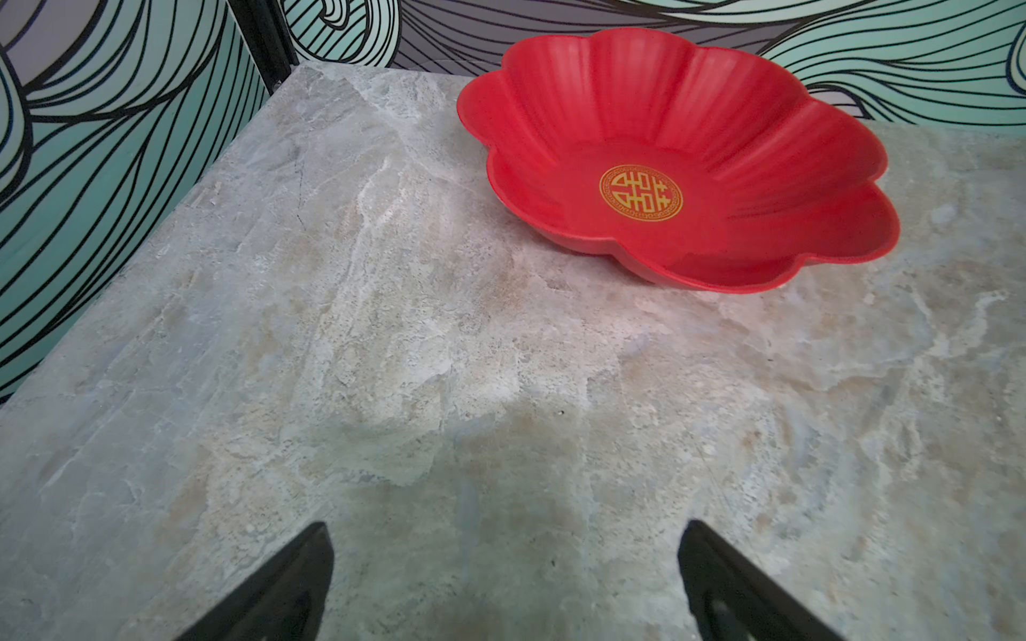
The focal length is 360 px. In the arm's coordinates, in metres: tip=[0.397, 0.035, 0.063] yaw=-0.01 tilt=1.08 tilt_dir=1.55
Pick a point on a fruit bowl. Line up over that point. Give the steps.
Fruit bowl: pixel (722, 111)
Spot straight below the gripper: (499, 559)
Offset right in the image ≈ 0.173 m
Offset up in the image ≈ 0.279 m
Image right, in the arm's axes = (cos(yaw), sin(yaw)) = (cos(-0.01), sin(-0.01)) = (1.000, -0.010)
Image up, in the arm's axes = (-sin(yaw), cos(yaw)) = (0.010, 1.000)
Move = offset right · image right + offset up · image up = 0.173 · (1.000, -0.010) + 0.279 · (0.010, 1.000) = (0.176, 0.277) m
Goal = tip + move = (0.397, 0.035) + (0.176, 0.277) = (0.573, 0.312) m
Distance to move = √(0.176² + 0.277²) = 0.328 m
Lined up already (within 0.02 m)? 0.328 ≥ 0.02, so no
